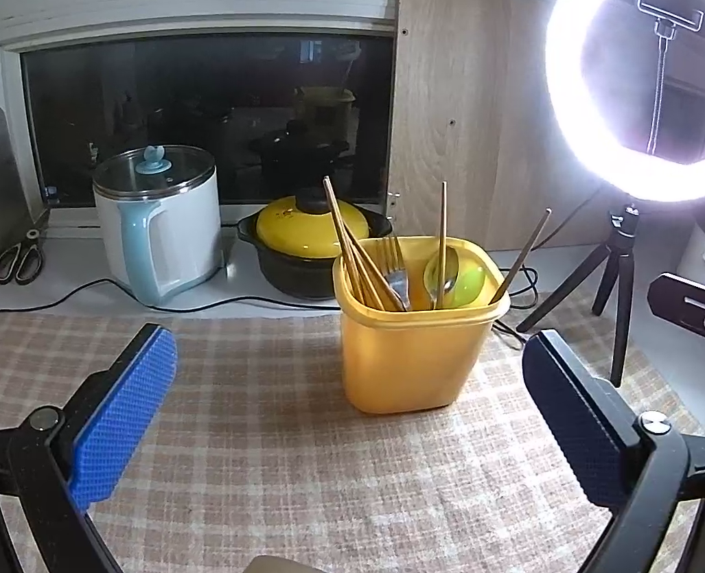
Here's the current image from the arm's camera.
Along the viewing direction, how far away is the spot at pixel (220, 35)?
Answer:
51.1 centimeters
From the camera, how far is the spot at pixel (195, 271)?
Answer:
51.7 centimeters
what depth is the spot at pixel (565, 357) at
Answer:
8.9 centimeters
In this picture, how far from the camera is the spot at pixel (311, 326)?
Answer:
49.8 centimeters
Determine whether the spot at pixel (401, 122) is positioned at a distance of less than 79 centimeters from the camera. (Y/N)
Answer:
Y
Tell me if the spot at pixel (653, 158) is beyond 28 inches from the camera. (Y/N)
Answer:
N
